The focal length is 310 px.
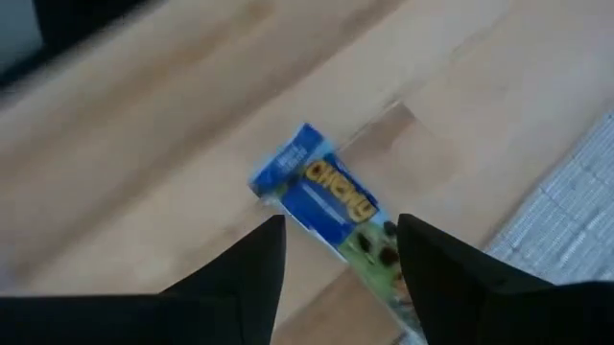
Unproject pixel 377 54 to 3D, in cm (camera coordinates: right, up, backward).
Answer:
(3.7, 6.8, -17.6)

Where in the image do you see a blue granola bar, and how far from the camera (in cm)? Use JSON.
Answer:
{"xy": [326, 203], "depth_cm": 12.7}

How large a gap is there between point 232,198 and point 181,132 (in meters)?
0.05

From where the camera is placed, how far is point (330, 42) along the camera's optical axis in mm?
179

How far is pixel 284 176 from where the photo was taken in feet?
0.44

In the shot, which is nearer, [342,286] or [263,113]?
[342,286]

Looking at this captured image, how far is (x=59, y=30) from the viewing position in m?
0.18

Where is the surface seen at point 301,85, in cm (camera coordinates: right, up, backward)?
(-0.6, 4.8, -17.2)

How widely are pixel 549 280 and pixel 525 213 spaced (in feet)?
0.10

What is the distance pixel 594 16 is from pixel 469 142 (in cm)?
11.4

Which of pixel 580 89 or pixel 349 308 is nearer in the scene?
pixel 349 308

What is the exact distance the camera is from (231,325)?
57mm

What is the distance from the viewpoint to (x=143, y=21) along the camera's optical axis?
0.19m

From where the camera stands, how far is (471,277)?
63mm

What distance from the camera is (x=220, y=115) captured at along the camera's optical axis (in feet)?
0.55

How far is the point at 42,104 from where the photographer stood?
0.17 meters

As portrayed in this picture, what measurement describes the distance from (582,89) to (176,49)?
229 millimetres

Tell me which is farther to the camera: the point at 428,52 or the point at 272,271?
the point at 428,52
